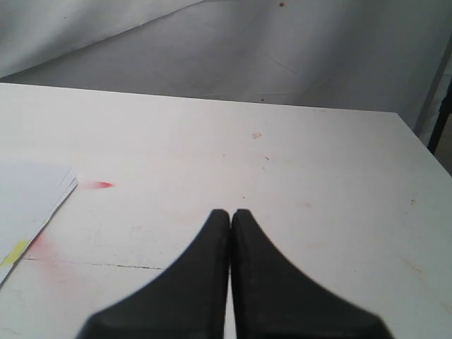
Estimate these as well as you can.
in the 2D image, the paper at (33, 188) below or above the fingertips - Above.
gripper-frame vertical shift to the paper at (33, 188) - 10.8 cm down.
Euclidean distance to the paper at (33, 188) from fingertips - 37.0 cm.
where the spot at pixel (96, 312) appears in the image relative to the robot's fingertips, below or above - Below.
